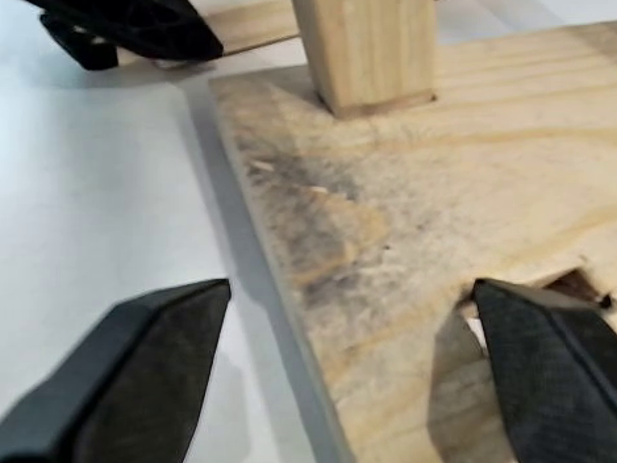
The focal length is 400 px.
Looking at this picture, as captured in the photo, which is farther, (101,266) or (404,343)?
(101,266)

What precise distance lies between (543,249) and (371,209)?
0.050 metres

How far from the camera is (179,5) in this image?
205 mm

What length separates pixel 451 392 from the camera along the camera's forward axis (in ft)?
0.276

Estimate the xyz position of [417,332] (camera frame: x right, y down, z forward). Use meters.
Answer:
(0.027, 0.025, 0.094)

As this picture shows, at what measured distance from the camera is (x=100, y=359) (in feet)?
0.200

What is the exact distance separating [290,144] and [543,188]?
0.083m

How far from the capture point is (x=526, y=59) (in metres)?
0.170

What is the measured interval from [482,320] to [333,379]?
3.7 cm

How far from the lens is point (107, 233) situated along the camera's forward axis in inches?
6.24

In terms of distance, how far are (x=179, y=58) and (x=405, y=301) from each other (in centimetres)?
18.3

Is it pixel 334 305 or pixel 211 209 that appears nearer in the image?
pixel 334 305

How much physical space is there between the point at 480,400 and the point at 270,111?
0.380ft

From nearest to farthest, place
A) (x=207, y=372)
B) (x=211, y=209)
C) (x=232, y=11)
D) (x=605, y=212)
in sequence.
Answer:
(x=207, y=372), (x=605, y=212), (x=211, y=209), (x=232, y=11)

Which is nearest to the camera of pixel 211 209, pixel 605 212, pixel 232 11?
pixel 605 212

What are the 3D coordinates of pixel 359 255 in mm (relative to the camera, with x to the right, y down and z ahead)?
(14, 7, 108)

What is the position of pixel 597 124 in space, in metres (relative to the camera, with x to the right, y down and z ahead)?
(0.108, -0.040, 0.147)

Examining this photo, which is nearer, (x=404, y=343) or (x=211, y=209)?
(x=404, y=343)

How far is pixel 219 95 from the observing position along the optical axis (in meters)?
0.157

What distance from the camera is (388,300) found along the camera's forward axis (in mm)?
99

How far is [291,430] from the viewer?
0.353ft

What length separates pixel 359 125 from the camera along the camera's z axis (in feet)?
0.463
